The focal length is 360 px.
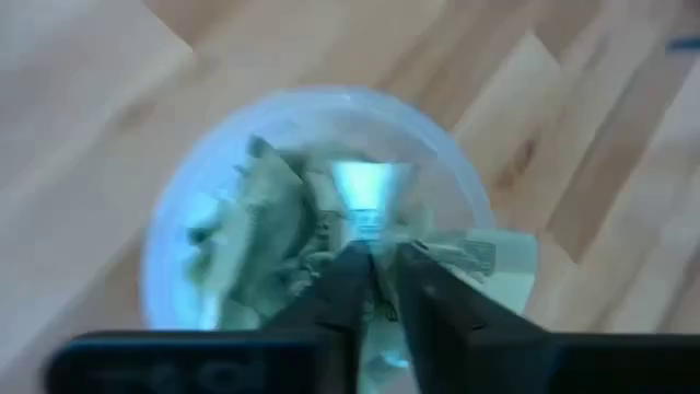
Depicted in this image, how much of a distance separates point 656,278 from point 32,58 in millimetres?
409

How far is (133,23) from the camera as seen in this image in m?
0.170

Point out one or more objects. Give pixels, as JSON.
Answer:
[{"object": "clear cup", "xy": [317, 208]}]

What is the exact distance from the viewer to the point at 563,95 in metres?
0.252

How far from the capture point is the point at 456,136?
0.725 ft

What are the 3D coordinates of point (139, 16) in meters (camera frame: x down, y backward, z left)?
(-0.090, -0.171, 0.104)

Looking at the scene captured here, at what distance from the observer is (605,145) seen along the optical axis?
26.1cm

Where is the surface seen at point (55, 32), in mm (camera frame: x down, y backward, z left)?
(-77, -160, 136)

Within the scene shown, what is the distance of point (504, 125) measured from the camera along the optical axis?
23.3 centimetres

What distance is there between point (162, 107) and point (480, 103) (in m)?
0.186

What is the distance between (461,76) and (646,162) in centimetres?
17.5

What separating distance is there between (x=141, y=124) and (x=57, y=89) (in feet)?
0.121

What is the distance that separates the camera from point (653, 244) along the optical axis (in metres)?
0.268

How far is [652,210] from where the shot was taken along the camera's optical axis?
0.889 ft

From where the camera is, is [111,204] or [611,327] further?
[611,327]

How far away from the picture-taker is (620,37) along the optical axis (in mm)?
275

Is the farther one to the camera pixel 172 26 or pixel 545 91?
pixel 545 91
